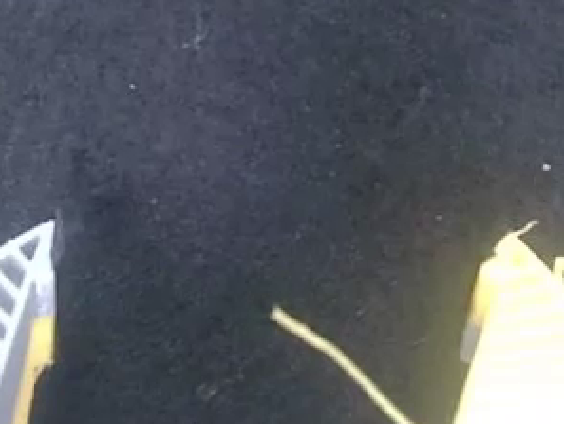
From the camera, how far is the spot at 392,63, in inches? 7.0 in
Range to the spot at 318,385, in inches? 6.6 in
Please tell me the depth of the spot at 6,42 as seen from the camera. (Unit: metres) 0.149 m
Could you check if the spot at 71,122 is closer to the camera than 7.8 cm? no
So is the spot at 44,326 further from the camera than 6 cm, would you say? yes
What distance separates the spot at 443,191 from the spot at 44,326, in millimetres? 92 mm
